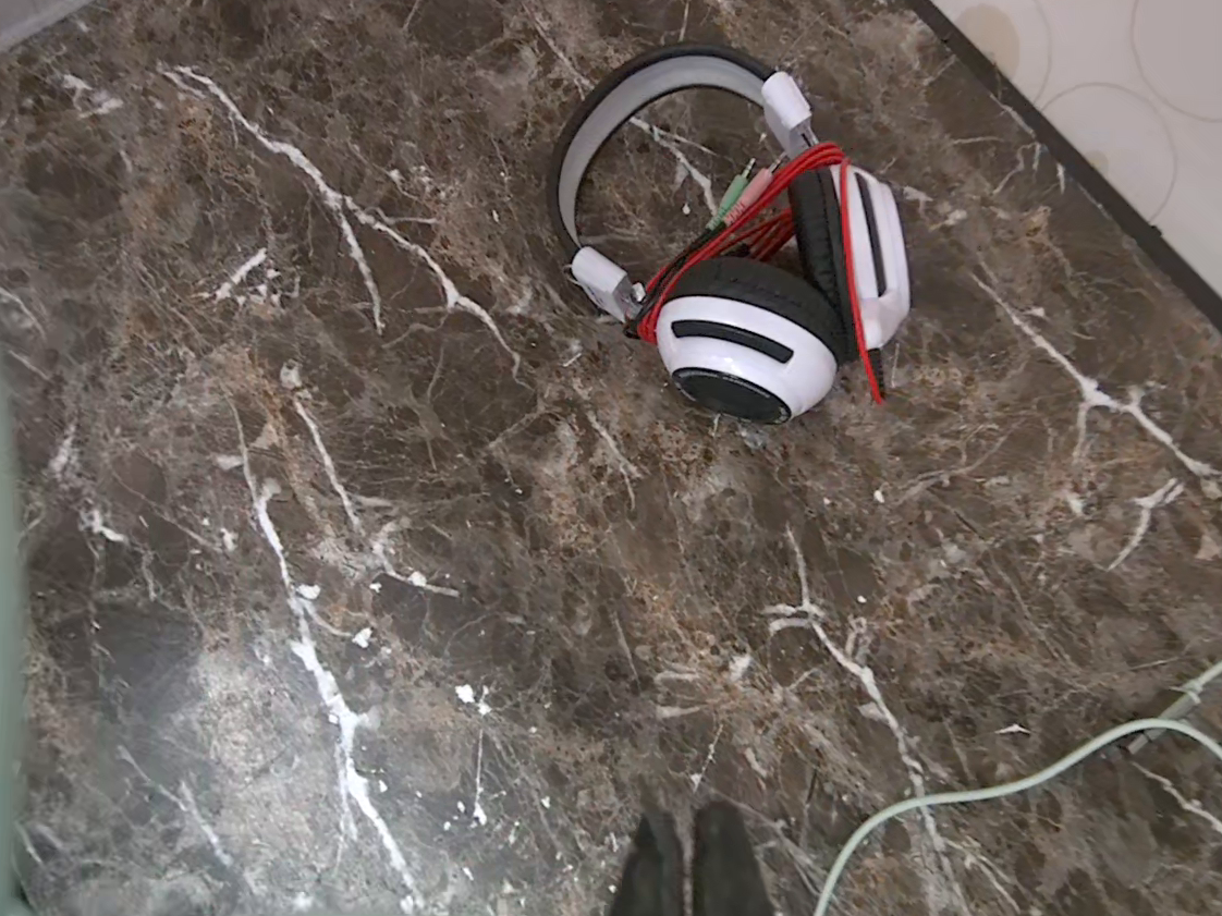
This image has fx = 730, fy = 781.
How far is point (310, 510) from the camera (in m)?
0.411
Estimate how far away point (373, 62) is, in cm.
48.7
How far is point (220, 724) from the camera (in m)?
0.382
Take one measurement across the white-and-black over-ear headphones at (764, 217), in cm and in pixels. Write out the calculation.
Real span ≈ 14.7 cm
Edges: (634, 334), (840, 151)
Apparent span = √((840 - 634)² + (334 - 151)²) = 276 px
